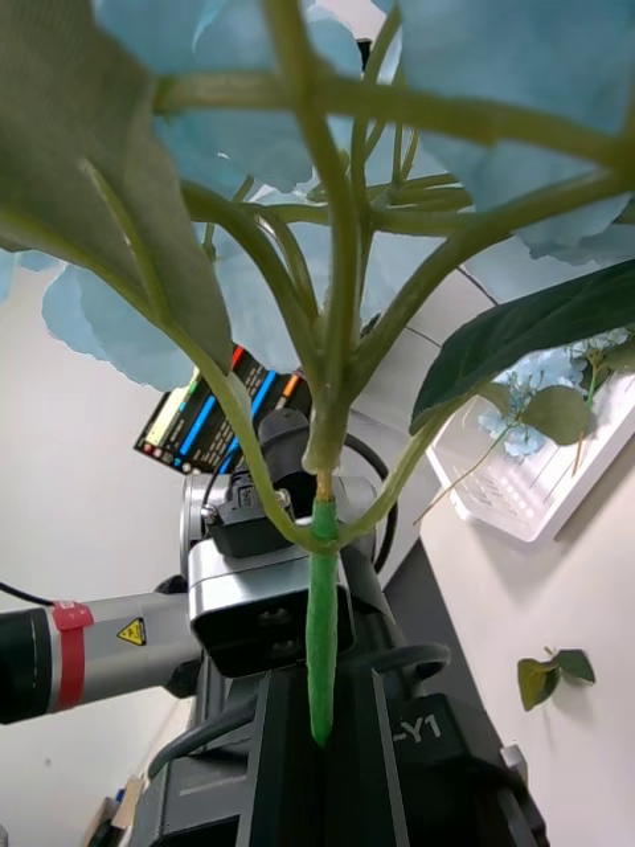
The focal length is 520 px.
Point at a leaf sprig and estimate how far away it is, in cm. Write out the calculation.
Position in the image: (550, 675)
Opposite edges: (519, 688), (587, 659)
Size in pixels = √((587 - 519)² + (688 - 659)²) = 74 px
True size ≈ 7.7 cm
Distance from the camera = focal length × true size / size in pixels = 520 × 7.7 / 74 = 54.1 cm
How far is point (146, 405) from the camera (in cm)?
238.8
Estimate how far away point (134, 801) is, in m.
2.707
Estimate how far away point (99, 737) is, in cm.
305.5
